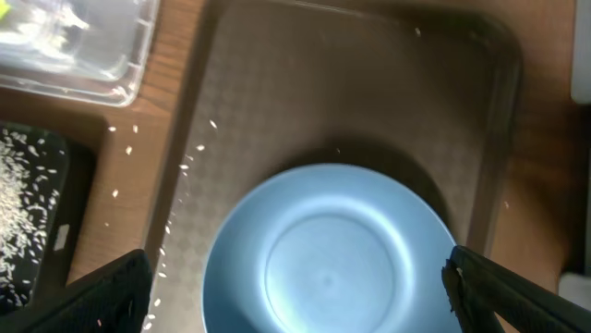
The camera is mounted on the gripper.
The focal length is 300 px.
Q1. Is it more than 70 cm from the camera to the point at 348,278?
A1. No

